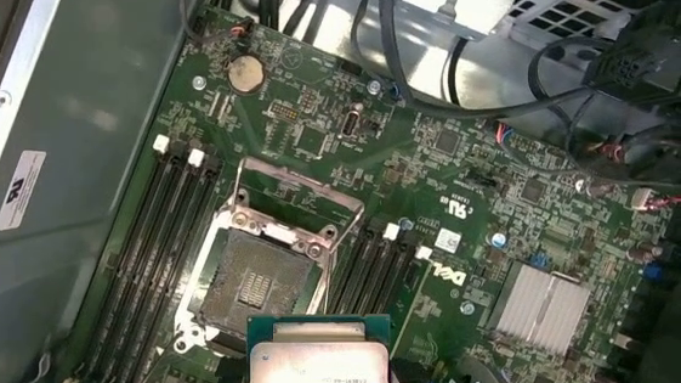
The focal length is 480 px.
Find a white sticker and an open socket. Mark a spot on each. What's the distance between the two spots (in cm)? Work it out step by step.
White sticker: at (20, 191), depth ≈ 16.9 cm
Open socket: at (257, 285), depth ≈ 28.0 cm
Gap in the image plane ≈ 9.4 cm
Depth gap = 28.0 - 16.9 = 11.1 cm
Straight-line distance = sqrt(gap in the image plane^2 + depth gap^2) = sqrt(9.4^2 + 11.1^2) = 14.5 cm
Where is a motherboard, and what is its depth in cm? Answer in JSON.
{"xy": [450, 175], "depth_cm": 28.2}
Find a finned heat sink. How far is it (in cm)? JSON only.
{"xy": [542, 303], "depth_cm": 27.3}
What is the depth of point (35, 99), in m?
0.141
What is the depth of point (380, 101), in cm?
28.0
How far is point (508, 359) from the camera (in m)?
0.287
